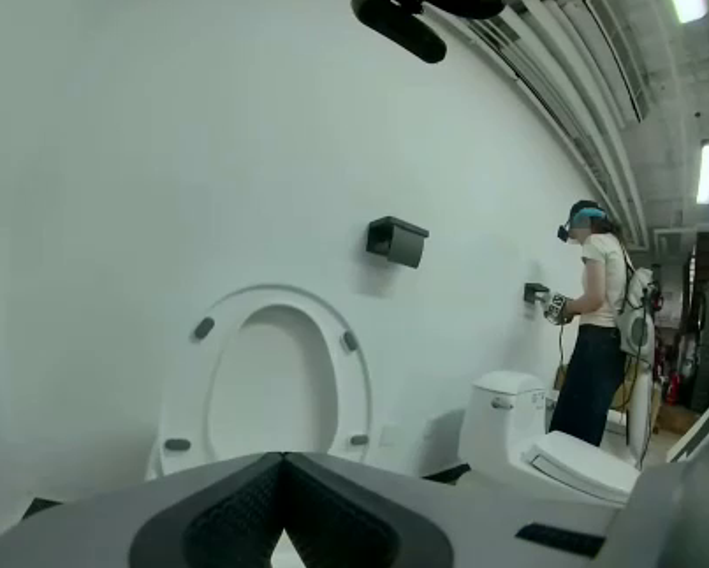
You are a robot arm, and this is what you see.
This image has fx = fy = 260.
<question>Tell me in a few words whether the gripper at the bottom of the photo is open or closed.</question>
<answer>Closed or nearly closed</answer>
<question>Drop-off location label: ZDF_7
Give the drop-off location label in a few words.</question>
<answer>ZDF_7</answer>
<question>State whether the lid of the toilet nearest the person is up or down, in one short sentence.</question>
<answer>The lid of that toilet is down.</answer>
<question>So how far away from us is pixel column 398, row 134 in this picture?</question>
<answer>Maybe 0.998m.</answer>
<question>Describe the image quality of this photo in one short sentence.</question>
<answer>The photo is somewhat soft and low in detail, with a wide-angle distortion.</answer>
<question>How much depth separates pixel column 257, row 463 from the raised seat @ column 264, row 380?</question>
<answer>The gap is 0.316m.</answer>
